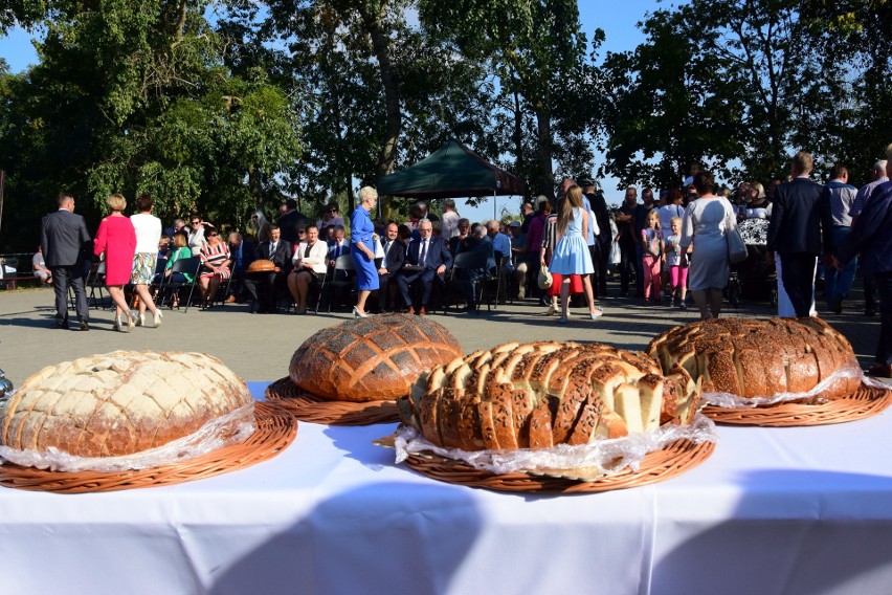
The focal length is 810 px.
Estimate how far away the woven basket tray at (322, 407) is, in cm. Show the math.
Edge pixels: (264, 391), (398, 421)
Real size ≈ 39.4 cm
Size in the image = √((398 − 264)² + (421 − 391)²) = 137 px
Depth = focal length × real size / size in the image = 810 × 39.4 / 137 = 232.9 cm
